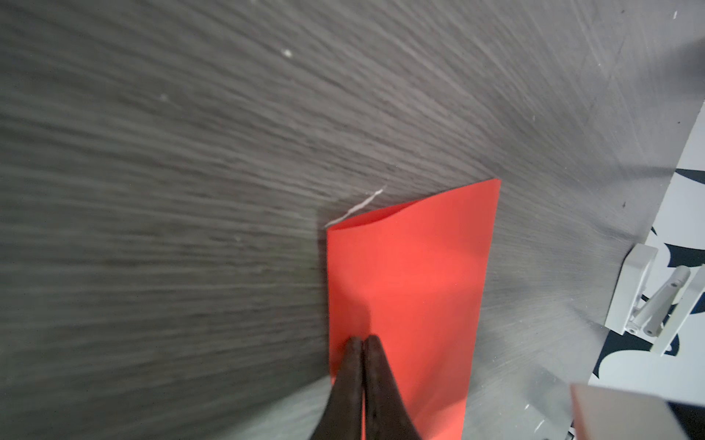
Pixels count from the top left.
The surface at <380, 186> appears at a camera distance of 8.5 centimeters.
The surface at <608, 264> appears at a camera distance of 33.5 centimeters.
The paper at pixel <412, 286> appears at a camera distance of 10.4 centimeters.
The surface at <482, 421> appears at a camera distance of 20.3 centimeters.
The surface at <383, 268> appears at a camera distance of 9.2 centimeters.
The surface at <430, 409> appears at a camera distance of 13.8 centimeters.
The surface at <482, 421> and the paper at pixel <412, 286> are 18.4 centimeters apart.
